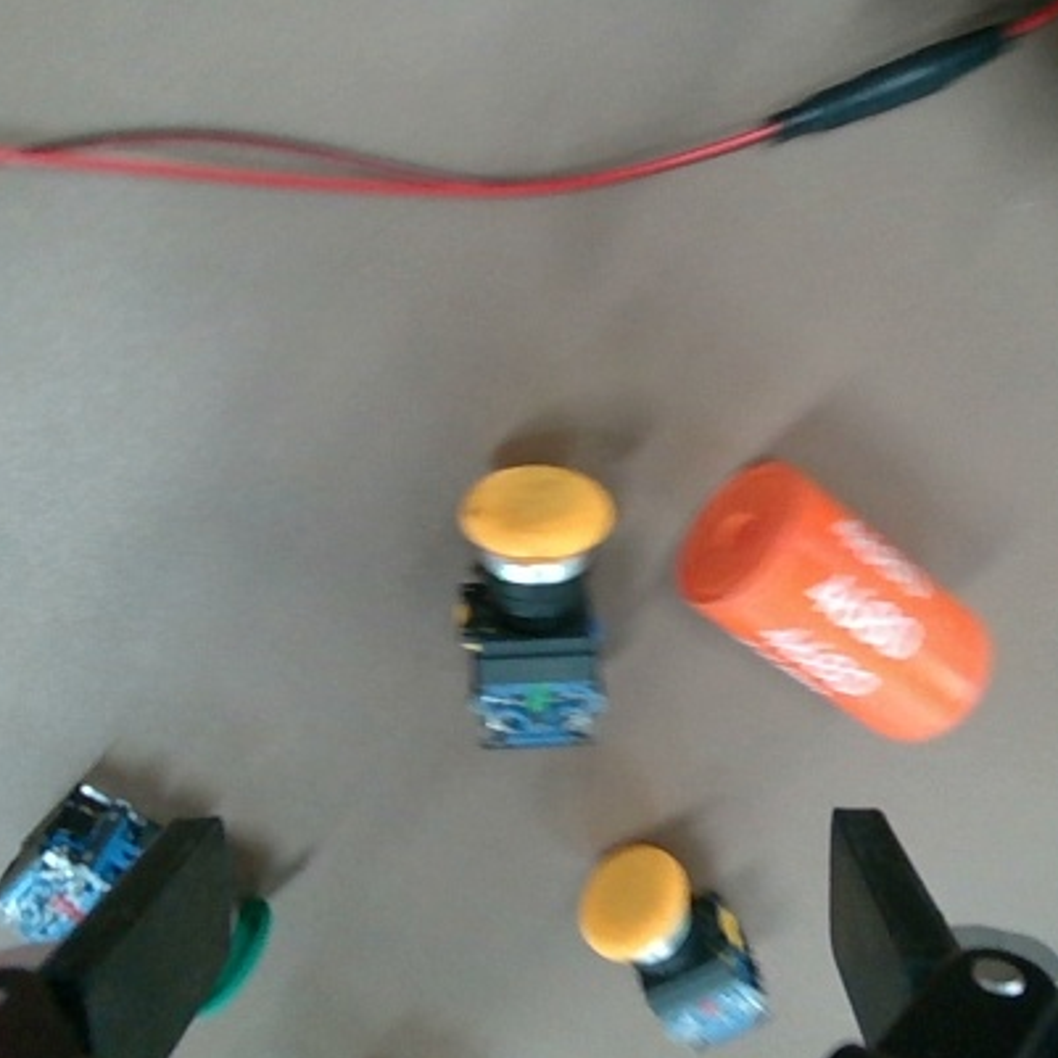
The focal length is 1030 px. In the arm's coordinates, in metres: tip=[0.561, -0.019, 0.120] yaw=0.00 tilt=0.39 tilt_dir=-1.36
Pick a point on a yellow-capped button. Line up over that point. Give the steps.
Yellow-capped button: pixel (529, 510)
Spot straight below the gripper: (520, 499)
Gap right in the image ≈ 0.002 m
Gap up in the image ≈ -0.002 m
Image right, in the arm's axes = (cos(yaw), sin(yaw)) = (cos(0.00), sin(0.00)) = (1.000, 0.000)
Image up, in the arm's axes = (-sin(yaw), cos(yaw)) = (0.000, 1.000)
Move = gap right · image right + gap up · image up = 0.002 · (1.000, 0.000) + (-0.002) · (0.000, 1.000) = (0.002, -0.002) m
Target = tip + move = (0.561, -0.019) + (0.002, -0.002) = (0.563, -0.021) m
Distance to move = √(0.002² + (-0.002)²) = 0.003 m
Lined up already (within 0.02 m)? 0.003 < 0.02, so yes
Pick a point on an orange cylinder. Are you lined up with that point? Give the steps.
Orange cylinder: pixel (782, 563)
Spot straight below the gripper: (520, 499)
Gap right in the image ≈ 0.064 m
Gap up in the image ≈ -0.011 m
Image right, in the arm's axes = (cos(yaw), sin(yaw)) = (cos(0.00), sin(0.00)) = (1.000, 0.000)
Image up, in the arm's axes = (-sin(yaw), cos(yaw)) = (0.000, 1.000)
Move = gap right · image right + gap up · image up = 0.064 · (1.000, 0.000) + (-0.011) · (0.000, 1.000) = (0.064, -0.011) m
Target = tip + move = (0.561, -0.019) + (0.064, -0.011) = (0.625, -0.030) m
Distance to move = √(0.064² + (-0.011)²) = 0.065 m
Lined up (within 0.02 m)? 0.065 ≥ 0.02, so no
